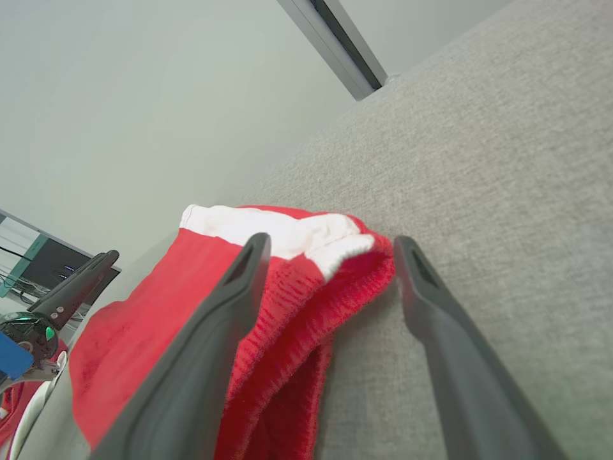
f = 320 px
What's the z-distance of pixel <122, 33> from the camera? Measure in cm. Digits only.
53.8
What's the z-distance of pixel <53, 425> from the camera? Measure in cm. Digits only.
32.7
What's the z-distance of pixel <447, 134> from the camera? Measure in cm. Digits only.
15.6
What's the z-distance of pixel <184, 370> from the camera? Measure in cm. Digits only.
6.4
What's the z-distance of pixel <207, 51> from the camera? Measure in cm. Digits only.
53.9
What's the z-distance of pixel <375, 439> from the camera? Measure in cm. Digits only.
10.0
